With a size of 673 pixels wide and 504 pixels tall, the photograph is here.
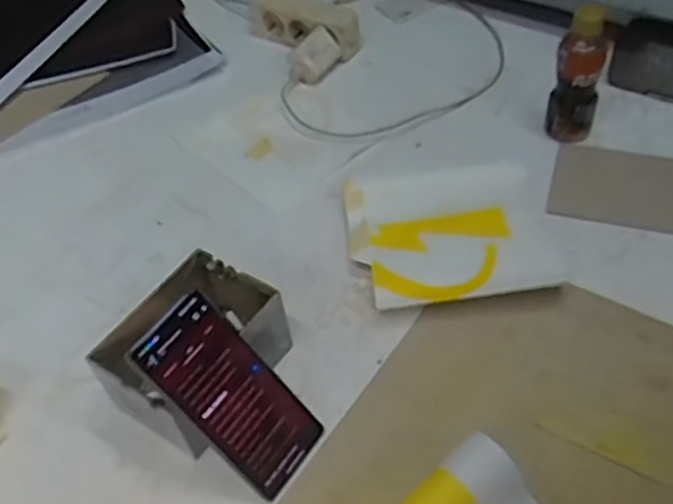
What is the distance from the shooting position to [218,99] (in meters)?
0.870

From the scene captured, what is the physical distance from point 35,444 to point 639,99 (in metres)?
0.764

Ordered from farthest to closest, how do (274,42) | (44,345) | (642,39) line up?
(274,42) > (642,39) > (44,345)

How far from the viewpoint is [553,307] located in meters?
0.651

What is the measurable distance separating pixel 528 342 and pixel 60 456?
1.367 feet

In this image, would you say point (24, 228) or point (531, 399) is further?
point (24, 228)

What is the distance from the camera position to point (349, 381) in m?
0.621

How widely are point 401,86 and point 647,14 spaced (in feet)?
1.024

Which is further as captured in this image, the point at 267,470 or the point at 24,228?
the point at 24,228

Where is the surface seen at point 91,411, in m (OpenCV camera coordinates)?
(-0.217, 0.142, 0.629)

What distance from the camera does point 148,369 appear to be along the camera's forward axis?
1.691ft

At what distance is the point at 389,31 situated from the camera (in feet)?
3.334

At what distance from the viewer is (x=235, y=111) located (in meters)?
0.863

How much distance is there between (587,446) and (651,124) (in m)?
0.451

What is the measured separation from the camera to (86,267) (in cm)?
73.4

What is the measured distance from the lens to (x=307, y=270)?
2.343ft

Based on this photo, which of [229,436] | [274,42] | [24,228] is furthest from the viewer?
[274,42]

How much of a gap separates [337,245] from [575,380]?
268mm

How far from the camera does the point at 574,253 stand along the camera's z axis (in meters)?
0.688

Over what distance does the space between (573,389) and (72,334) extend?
46.6 centimetres

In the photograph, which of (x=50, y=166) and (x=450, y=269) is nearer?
(x=450, y=269)

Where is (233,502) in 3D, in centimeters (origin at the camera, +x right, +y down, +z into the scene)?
(-8.2, 19.9, 56.1)

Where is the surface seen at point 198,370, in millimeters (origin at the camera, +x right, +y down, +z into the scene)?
(-104, 90, 535)
